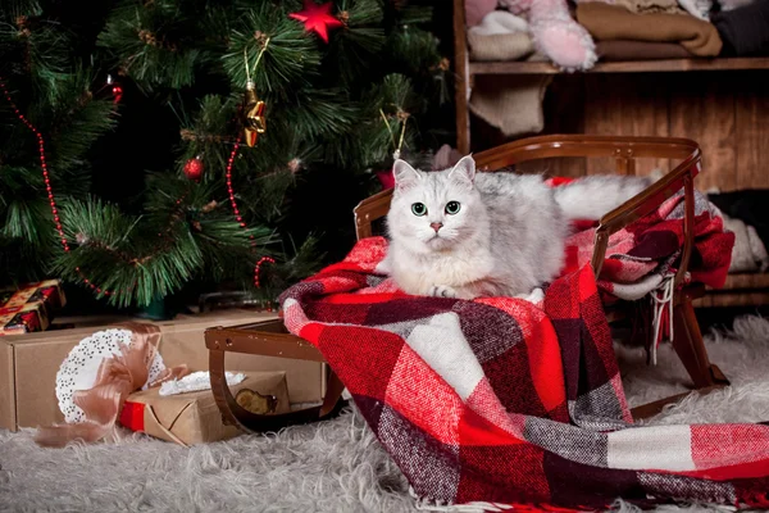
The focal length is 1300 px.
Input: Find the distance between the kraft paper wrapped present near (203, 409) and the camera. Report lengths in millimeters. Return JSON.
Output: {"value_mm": 1969}
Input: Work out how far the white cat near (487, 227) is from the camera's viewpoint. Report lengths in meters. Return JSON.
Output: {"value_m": 1.966}
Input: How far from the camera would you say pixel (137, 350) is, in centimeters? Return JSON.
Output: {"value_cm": 211.5}
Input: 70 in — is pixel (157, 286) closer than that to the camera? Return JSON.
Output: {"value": false}
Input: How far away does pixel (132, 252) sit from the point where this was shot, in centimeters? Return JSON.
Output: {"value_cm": 220.5}
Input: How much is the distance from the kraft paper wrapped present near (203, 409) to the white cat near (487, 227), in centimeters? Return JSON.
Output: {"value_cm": 51.0}
